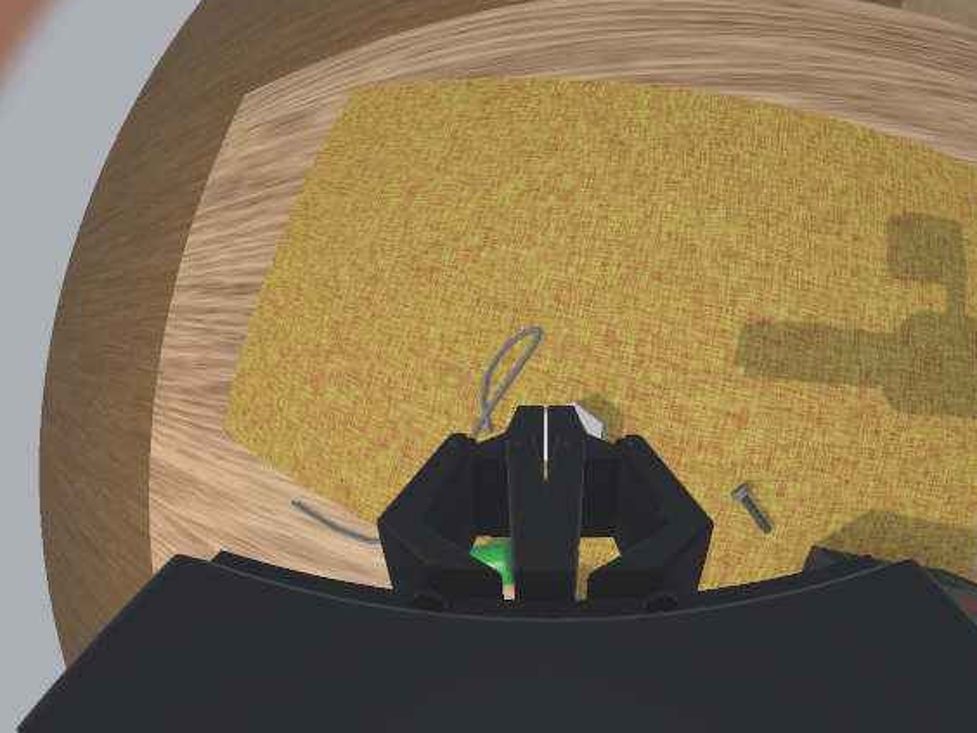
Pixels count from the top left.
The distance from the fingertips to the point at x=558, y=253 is 20 cm.
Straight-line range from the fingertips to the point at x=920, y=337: 28 cm.
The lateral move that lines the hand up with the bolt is 12 cm to the right.
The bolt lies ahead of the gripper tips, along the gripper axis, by 8 cm.
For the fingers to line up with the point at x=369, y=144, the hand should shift 18 cm to the left.
